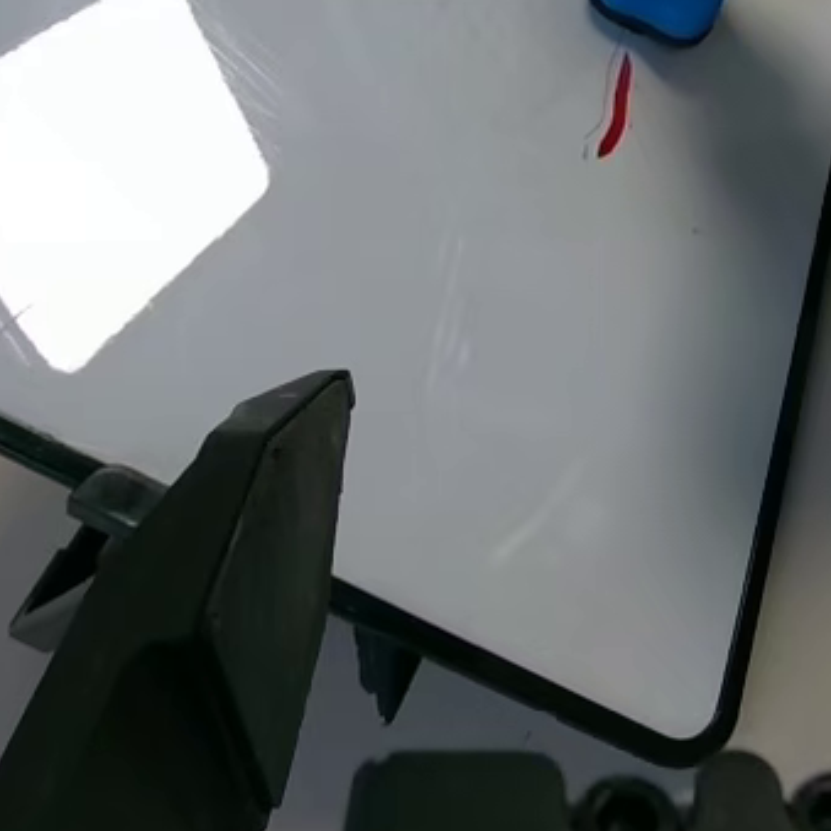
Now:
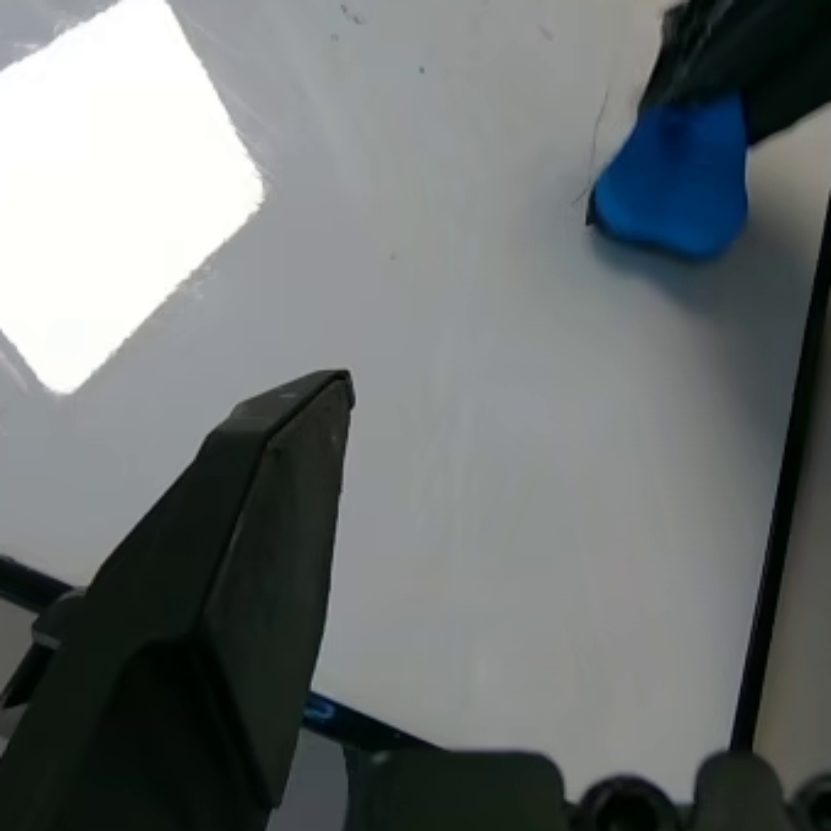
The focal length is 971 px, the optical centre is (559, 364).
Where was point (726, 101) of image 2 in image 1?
moved
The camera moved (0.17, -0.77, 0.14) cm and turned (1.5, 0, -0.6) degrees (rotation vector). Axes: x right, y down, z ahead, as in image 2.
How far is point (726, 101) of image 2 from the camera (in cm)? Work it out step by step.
Same point in image 1: it moved, so can't triangulate
Depth ≈ 24.4 cm
